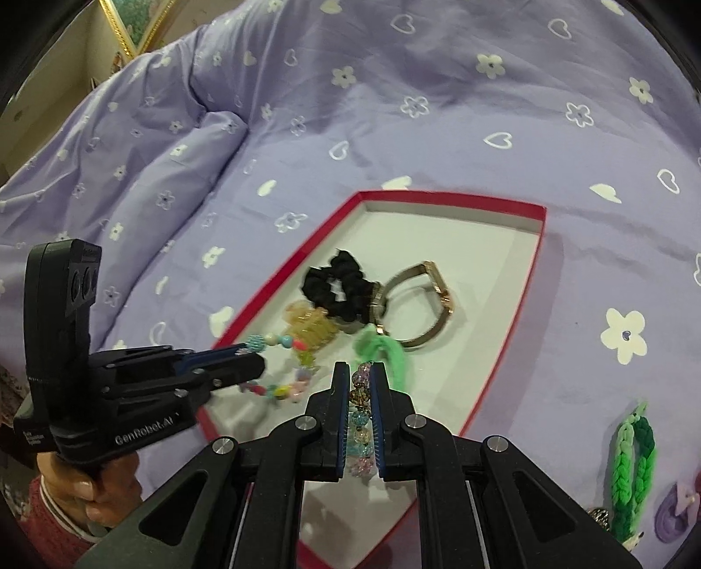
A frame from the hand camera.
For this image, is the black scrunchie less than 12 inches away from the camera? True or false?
True
